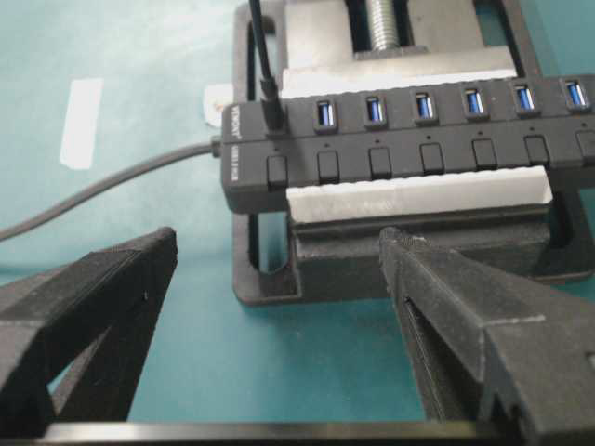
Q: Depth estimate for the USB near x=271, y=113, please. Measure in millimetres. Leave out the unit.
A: 240
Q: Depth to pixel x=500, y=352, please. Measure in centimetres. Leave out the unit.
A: 8.2
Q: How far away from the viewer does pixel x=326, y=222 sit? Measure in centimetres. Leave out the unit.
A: 23.3
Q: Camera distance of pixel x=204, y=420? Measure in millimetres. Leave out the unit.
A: 254
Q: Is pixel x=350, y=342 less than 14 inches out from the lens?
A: Yes
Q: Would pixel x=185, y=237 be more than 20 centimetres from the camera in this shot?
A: Yes
